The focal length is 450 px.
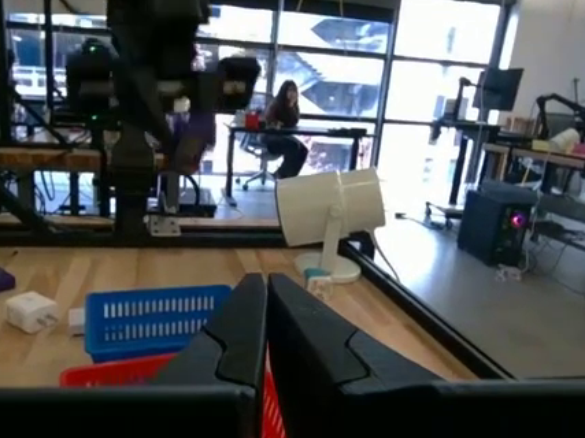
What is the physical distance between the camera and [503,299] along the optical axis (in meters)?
2.928

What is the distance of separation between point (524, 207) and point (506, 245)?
29.7 cm

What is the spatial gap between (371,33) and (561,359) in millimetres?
3297

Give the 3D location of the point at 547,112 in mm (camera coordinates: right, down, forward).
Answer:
(1926, -811, 3674)

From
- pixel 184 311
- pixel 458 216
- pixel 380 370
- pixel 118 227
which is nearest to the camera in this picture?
pixel 380 370

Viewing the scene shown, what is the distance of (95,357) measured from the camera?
346mm

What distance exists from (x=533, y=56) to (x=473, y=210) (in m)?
1.649

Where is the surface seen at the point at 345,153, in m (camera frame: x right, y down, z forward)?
(0.501, -0.630, 4.429)

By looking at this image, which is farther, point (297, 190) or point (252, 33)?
point (252, 33)

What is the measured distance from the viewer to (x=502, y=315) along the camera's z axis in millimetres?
2700

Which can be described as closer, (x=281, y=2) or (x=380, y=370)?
(x=380, y=370)

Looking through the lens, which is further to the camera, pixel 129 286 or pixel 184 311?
pixel 129 286

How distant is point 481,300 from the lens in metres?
2.885

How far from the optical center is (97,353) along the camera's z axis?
1.138 feet

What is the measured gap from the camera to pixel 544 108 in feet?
12.092

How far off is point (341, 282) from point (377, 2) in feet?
14.173

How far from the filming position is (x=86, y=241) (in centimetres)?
70.4

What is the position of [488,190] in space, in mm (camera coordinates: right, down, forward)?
(1458, -212, 3576)

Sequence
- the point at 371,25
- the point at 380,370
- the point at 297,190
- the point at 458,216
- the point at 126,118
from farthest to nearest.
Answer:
the point at 371,25 > the point at 458,216 > the point at 297,190 > the point at 126,118 > the point at 380,370

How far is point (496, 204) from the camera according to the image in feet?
11.194

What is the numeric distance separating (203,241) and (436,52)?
4.430 meters

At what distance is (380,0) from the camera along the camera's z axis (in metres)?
4.360

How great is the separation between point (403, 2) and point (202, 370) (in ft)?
16.128
